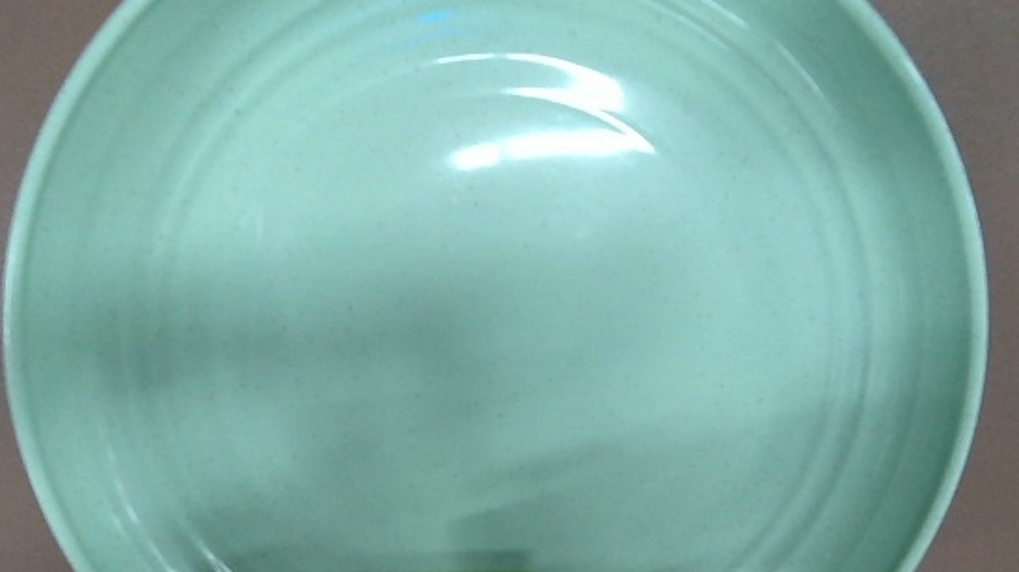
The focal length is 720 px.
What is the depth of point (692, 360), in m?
0.17
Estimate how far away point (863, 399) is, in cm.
15.9
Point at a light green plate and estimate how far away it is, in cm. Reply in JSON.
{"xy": [461, 235], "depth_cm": 16.0}
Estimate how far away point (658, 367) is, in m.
0.17
